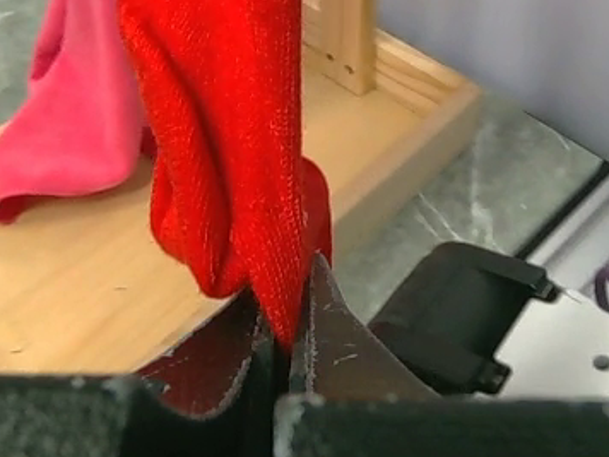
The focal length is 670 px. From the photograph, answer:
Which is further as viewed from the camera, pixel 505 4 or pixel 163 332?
pixel 505 4

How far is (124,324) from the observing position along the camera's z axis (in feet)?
1.45

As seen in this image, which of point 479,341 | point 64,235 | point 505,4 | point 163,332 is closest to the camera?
point 479,341

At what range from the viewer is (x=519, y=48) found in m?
0.55

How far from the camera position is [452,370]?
0.26m

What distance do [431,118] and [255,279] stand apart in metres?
0.39

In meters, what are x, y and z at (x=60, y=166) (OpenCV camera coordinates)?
(-0.168, -0.043, 0.466)

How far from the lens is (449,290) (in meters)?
0.29

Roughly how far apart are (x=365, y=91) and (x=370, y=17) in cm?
7.0

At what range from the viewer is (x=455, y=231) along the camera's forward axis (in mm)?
478

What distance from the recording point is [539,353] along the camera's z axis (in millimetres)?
255

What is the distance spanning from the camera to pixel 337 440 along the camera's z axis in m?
0.03

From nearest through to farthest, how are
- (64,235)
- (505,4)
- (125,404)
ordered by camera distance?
(125,404)
(64,235)
(505,4)

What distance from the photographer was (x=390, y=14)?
2.117 ft

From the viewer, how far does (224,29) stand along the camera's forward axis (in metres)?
0.10

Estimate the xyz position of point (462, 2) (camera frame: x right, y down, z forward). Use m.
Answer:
(0.139, -0.198, 0.570)

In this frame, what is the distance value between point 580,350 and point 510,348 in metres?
0.03

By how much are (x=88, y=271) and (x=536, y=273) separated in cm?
30.8

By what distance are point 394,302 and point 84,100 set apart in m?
0.28

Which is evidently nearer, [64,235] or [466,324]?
[466,324]

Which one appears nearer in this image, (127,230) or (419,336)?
(419,336)

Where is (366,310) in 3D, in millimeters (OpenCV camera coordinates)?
(42, 54, 446)

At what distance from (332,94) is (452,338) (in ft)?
1.07
